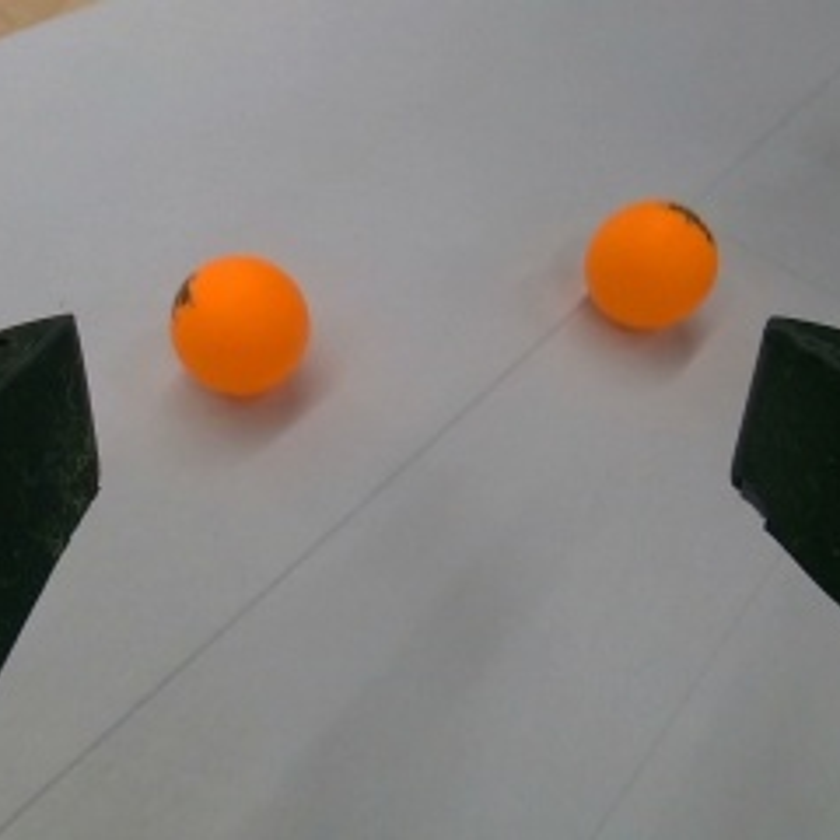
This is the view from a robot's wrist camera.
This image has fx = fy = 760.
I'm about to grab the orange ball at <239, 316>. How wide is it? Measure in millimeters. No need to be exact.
36
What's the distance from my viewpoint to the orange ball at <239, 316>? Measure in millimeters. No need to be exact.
205
